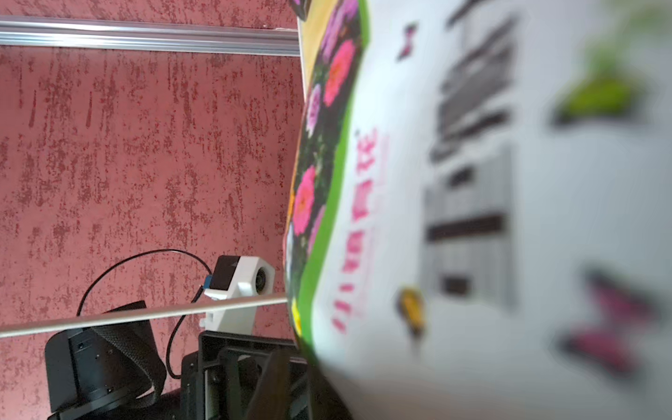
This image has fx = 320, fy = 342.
Input: Which lies at a shorter distance from the camera: the spot at (x=285, y=17) or the spot at (x=160, y=384)?
Output: The spot at (x=160, y=384).
Input: So how much further back is the spot at (x=131, y=240) than the spot at (x=295, y=260), then, in millimetres?
Output: Approximately 390 millimeters.
Input: What's the distance to the spot at (x=111, y=251) from the camera position, in millimetres?
Output: Approximately 480 millimeters.
Input: Tell me how far it is between the spot at (x=295, y=260) and the spot at (x=131, y=240). Give it in millimetres.
Output: Approximately 512 millimeters.
